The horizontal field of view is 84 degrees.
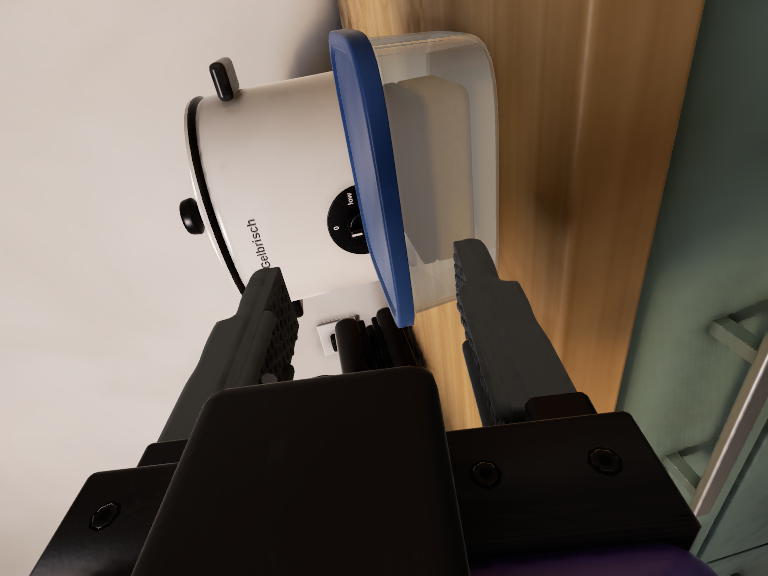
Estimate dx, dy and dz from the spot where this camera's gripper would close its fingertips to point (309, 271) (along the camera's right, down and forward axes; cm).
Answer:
(-7.2, -1.6, 28.0)

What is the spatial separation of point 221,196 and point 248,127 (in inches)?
2.70

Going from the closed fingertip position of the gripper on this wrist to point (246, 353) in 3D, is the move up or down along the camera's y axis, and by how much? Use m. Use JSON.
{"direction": "down", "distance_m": 0.018}

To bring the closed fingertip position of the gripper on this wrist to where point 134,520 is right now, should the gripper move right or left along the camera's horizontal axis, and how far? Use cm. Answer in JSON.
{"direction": "left", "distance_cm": 3.5}

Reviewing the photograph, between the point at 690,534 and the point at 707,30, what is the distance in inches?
7.30

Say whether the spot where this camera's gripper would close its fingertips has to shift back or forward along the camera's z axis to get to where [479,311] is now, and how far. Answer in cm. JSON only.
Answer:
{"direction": "back", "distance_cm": 4.4}

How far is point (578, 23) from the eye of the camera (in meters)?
0.126

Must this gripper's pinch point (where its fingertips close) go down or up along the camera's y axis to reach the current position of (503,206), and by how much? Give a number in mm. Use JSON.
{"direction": "up", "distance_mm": 39}

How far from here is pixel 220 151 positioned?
383 mm

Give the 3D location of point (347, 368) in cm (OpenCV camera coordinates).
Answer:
(-5.3, 11.6, 61.3)

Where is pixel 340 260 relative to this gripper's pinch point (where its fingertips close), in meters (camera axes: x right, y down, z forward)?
(-0.040, -0.027, 0.279)

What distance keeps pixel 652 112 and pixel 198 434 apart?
16.1 centimetres

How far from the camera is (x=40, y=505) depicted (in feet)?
3.284

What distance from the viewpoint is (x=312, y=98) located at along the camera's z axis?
404 mm

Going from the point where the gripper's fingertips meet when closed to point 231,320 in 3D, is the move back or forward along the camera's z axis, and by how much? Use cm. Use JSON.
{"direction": "back", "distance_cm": 3.2}

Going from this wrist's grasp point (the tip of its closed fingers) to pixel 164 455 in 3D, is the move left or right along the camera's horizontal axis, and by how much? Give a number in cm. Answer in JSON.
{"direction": "left", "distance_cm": 4.0}

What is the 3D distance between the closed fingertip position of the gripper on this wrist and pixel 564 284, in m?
0.079

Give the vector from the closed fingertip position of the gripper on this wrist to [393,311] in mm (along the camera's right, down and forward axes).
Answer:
(10, 15, 101)

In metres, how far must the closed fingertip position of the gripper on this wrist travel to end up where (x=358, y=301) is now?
0.727

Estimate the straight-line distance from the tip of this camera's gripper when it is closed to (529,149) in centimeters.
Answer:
8.5
